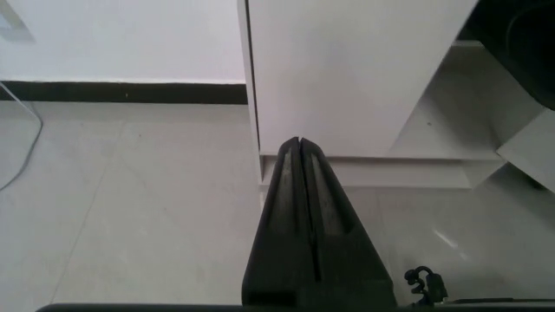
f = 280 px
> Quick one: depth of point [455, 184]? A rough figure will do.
It's about 28 in away.
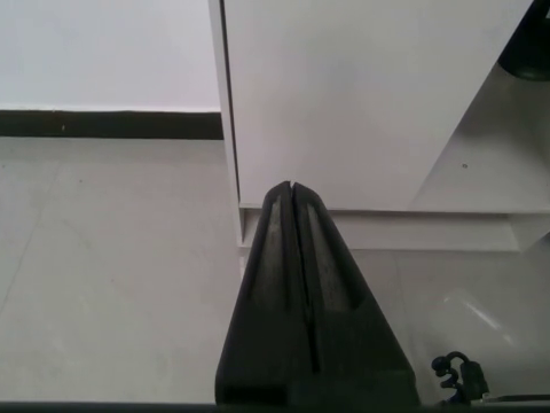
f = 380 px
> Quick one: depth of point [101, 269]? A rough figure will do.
It's about 27 in away.
